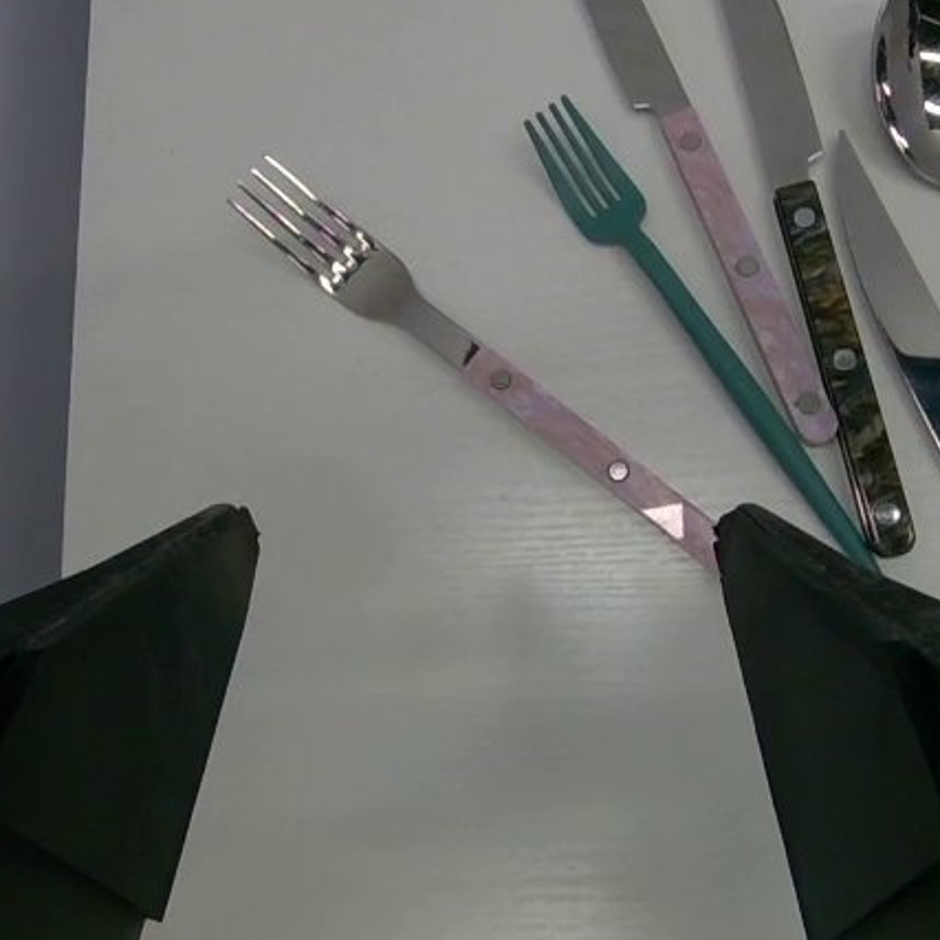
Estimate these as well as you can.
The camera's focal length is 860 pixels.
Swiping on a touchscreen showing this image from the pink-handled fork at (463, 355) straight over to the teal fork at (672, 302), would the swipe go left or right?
Right
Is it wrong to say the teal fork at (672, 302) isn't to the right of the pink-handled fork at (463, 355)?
Yes
